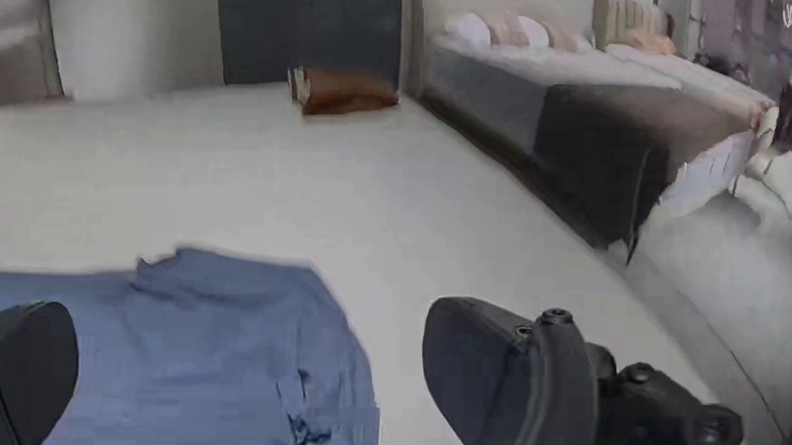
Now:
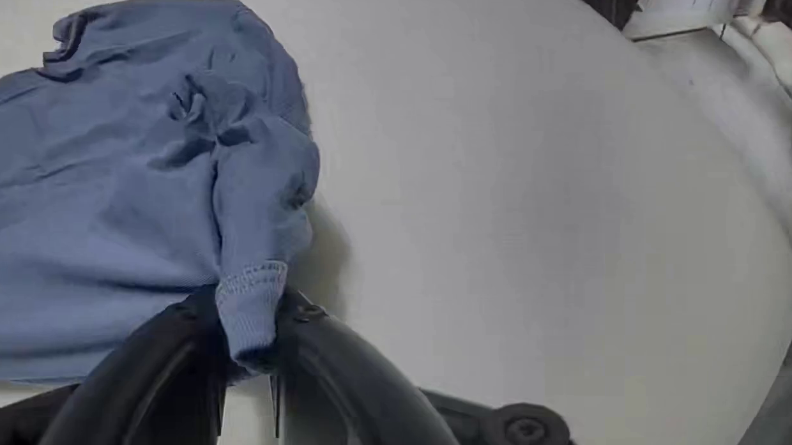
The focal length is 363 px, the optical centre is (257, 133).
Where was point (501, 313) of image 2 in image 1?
out of view
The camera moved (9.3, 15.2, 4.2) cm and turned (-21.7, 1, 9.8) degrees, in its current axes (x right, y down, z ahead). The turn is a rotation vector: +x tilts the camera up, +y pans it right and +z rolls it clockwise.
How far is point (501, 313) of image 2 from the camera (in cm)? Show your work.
Same point in image 1: out of view, so can't triangulate
Estimated depth ~ 12.7 cm
